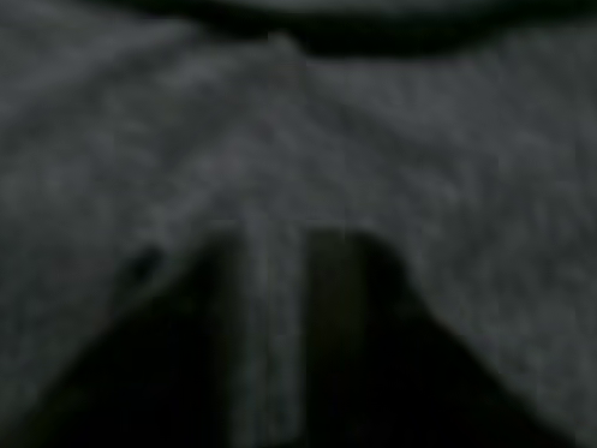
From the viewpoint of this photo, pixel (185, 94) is 17.0 centimeters away.
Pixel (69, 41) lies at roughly 17.8 centimeters from the camera.
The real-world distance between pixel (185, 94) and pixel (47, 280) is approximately 5.8 centimeters.
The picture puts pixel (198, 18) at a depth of 17.5 centimeters.
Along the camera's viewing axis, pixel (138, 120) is 16.9 centimeters out.
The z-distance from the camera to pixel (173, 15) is 17.6 centimeters.
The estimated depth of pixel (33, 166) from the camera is 16.7 centimeters.
